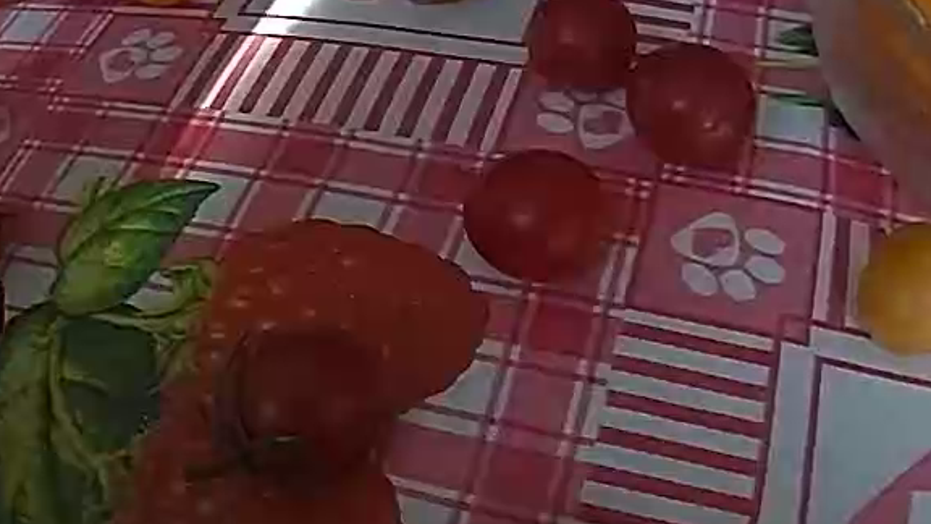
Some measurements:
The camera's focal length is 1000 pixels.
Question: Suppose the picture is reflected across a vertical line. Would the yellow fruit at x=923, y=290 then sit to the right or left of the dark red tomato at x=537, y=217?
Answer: left

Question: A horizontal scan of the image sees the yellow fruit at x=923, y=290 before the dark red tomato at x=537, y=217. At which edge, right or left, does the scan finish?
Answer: left

